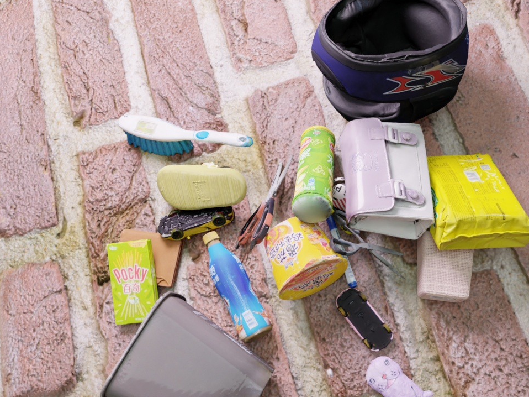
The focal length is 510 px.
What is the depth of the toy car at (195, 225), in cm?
101.4
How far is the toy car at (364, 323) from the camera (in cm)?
91.8
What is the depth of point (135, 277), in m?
0.961
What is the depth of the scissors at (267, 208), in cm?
98.7
